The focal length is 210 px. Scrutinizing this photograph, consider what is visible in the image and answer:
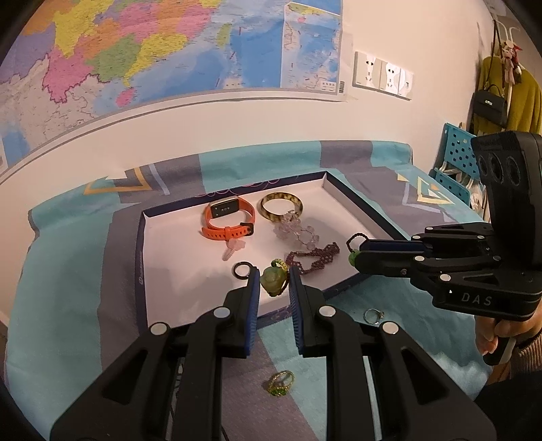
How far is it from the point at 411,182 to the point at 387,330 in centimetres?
46.4

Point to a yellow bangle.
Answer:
(280, 206)

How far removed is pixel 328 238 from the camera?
0.853 feet

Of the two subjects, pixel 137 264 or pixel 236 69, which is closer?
pixel 137 264

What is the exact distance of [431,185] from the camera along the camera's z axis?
40.3 cm

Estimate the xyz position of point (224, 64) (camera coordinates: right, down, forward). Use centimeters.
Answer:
(-8.0, -25.7, 27.1)

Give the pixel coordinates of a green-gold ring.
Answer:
(280, 382)

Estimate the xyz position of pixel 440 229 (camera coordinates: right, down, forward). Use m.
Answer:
(0.150, 0.009, 0.141)

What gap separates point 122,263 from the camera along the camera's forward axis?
0.207 meters

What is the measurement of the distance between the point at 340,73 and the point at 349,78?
30 millimetres

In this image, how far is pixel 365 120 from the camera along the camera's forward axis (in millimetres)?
445

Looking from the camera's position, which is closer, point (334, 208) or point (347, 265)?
point (347, 265)

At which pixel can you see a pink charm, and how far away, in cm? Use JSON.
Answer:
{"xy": [234, 247], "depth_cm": 23.4}

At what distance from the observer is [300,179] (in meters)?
0.328

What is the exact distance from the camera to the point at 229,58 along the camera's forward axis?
10.47 inches

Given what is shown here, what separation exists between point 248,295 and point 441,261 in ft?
0.385

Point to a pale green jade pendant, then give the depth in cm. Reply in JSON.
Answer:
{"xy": [271, 280], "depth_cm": 11.7}

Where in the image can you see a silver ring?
(372, 315)

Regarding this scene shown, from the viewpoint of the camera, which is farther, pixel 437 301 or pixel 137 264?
pixel 137 264

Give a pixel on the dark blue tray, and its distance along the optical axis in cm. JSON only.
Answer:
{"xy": [141, 244], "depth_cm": 20.8}

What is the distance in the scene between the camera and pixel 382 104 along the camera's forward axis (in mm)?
431

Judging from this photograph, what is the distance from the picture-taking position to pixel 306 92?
35.5cm

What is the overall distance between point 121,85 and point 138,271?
0.960 ft
